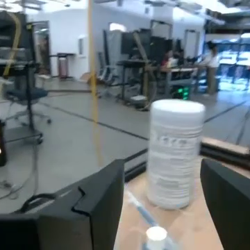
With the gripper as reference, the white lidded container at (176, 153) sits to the right.
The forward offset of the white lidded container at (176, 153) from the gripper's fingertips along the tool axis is 28.6 centimeters.
